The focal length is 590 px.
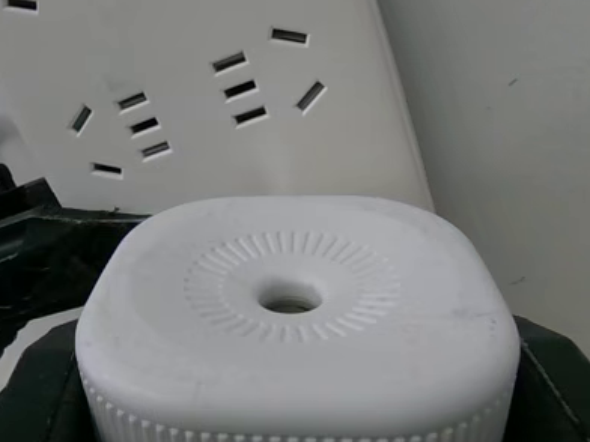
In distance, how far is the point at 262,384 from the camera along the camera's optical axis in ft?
0.209

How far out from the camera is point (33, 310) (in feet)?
0.552

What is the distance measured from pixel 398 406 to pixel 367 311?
1.7cm

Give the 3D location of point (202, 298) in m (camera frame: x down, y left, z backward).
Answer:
(0.011, 0.013, -0.081)

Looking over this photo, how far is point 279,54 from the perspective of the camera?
137mm

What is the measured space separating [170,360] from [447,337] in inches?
1.31

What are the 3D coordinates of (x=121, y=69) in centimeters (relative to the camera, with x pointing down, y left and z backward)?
(-3.7, 4.3, -14.4)

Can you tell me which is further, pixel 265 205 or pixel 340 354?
pixel 265 205

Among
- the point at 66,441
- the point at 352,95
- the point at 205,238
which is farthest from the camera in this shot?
the point at 352,95

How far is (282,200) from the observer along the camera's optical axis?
110mm

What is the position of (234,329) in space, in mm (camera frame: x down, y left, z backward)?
(14, 8, -73)

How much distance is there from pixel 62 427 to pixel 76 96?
0.352ft

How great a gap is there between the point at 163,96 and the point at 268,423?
0.104m

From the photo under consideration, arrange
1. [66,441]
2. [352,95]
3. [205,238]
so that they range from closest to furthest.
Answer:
[66,441]
[205,238]
[352,95]

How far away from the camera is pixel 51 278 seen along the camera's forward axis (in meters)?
0.161

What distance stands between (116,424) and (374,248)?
1.90 inches

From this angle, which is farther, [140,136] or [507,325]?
[140,136]

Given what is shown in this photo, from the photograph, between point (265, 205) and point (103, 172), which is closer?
point (265, 205)

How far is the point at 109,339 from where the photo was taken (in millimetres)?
69

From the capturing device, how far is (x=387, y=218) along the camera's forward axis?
0.102 meters

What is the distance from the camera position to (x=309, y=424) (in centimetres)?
6.2

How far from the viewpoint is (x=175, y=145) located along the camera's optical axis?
152 millimetres

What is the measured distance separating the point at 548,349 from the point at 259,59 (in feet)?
0.297
